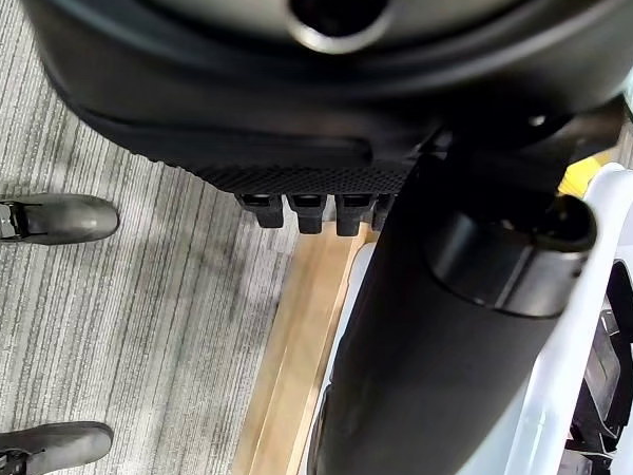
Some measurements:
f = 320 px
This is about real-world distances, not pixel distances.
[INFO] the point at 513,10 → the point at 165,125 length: 2.1 inches.
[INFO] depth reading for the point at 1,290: 17.9 inches.
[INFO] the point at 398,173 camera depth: 3.3 inches.
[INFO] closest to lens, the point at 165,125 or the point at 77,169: The point at 165,125.
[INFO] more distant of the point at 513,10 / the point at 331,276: The point at 331,276.
